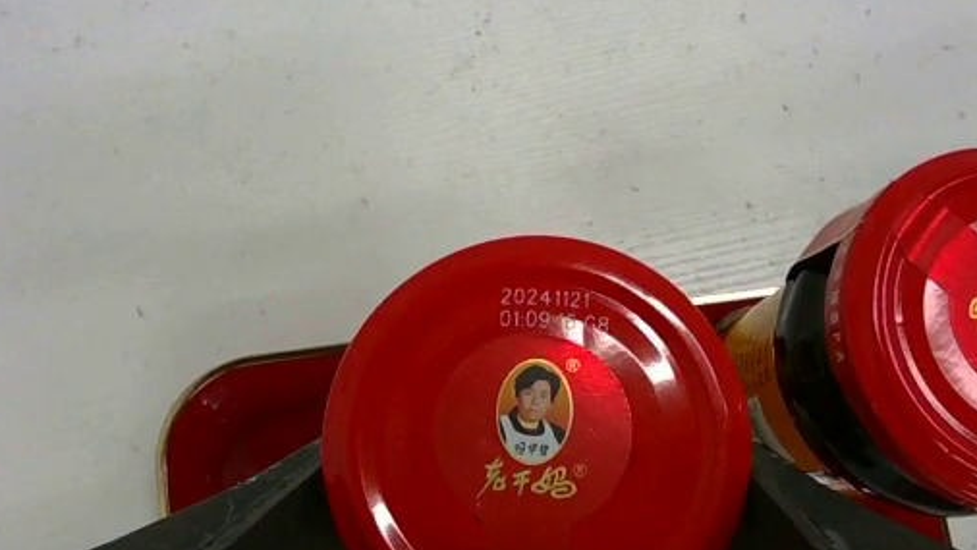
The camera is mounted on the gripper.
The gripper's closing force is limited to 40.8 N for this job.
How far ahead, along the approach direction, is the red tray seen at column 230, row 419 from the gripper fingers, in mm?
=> 53 millimetres
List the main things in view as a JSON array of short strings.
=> ["jar with a red lid", "another jar with a red lid", "red tray", "white surface", "black gripper"]
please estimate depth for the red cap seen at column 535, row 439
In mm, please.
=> 112 millimetres
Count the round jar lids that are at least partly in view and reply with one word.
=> Two
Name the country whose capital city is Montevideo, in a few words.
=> Uruguay, in South America
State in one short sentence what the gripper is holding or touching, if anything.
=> The gripper appears to be holding a jar by its red lid.
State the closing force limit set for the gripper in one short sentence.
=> The closing force limit is 40.8 N.
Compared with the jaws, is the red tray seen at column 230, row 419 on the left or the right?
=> left
